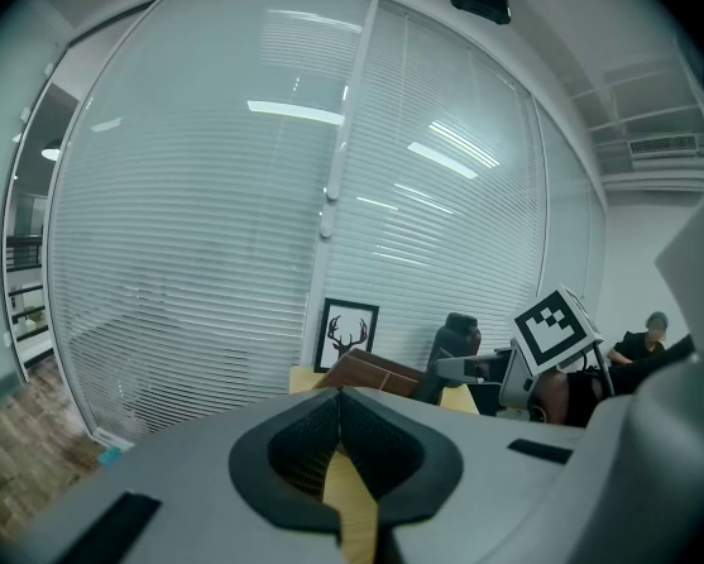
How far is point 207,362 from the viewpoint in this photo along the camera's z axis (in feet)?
1.467

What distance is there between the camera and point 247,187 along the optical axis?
433mm

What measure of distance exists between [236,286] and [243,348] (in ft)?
0.585

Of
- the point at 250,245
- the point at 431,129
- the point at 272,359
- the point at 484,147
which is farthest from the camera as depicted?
the point at 484,147

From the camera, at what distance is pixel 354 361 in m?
0.348

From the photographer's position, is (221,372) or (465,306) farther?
(465,306)

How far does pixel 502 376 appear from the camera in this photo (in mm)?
159

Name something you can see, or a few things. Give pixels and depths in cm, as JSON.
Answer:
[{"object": "box", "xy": [373, 373], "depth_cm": 32.8}]

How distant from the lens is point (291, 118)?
0.435m

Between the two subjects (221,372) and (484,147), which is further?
(484,147)

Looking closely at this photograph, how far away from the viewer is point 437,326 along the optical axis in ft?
2.107

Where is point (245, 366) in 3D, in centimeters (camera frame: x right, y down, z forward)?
(-30.8, 24.5, 48.0)

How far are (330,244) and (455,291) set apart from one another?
47.3cm

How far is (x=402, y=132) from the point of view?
0.525 metres

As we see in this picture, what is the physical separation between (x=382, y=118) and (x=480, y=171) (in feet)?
1.433

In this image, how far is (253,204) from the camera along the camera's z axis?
44.3 centimetres

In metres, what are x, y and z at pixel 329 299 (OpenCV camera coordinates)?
(-0.059, 0.044, 0.486)

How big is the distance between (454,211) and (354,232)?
0.375 m
